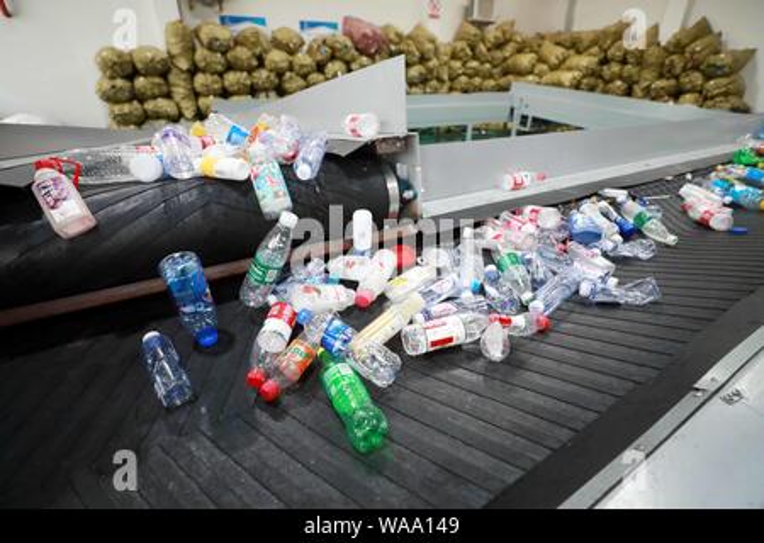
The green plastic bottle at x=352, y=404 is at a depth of 30 inches.
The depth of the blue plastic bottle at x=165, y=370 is 34 inches.
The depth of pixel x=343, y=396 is 31 inches.
